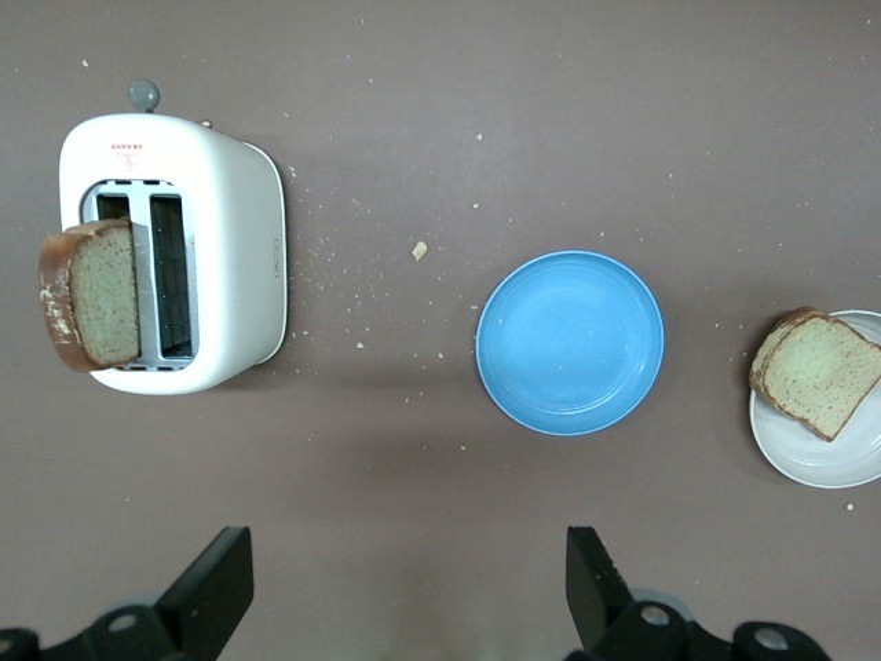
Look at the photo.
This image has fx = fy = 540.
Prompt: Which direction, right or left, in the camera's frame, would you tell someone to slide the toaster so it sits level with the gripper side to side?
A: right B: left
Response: A: right

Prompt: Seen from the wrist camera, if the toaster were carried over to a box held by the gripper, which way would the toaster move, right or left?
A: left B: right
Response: B: right

